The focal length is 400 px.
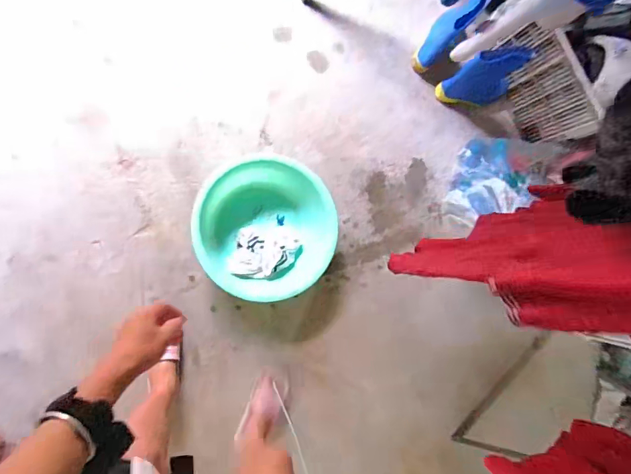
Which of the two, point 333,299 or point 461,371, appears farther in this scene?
point 461,371

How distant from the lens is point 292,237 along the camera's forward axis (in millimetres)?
1123

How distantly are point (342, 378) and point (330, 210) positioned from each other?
52.2 cm

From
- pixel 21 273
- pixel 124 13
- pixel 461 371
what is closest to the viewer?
pixel 21 273

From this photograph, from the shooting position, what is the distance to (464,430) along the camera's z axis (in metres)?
1.34

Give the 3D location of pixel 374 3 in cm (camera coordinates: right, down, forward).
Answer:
(18.1, -75.3, 134.1)

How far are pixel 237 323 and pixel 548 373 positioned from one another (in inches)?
43.05

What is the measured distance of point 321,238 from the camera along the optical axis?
42.89 inches

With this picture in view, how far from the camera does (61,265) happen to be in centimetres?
103.2

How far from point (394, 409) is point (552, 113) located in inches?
40.09

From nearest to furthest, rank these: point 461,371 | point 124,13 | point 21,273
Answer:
point 21,273
point 124,13
point 461,371

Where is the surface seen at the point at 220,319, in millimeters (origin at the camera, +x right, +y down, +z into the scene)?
(-271, 233, 1107)

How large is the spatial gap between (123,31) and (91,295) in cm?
76.6

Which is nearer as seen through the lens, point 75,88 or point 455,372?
point 75,88

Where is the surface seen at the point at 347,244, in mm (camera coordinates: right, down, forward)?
(85, 22, 1201)

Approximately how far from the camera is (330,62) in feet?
4.06

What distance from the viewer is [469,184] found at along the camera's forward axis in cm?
127.2

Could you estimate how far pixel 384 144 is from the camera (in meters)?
1.27

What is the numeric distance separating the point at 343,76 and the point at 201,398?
3.359ft

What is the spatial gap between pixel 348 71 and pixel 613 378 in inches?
51.33

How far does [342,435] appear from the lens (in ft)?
3.94

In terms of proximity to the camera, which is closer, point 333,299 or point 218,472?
point 218,472

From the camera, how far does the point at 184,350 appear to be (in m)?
1.07
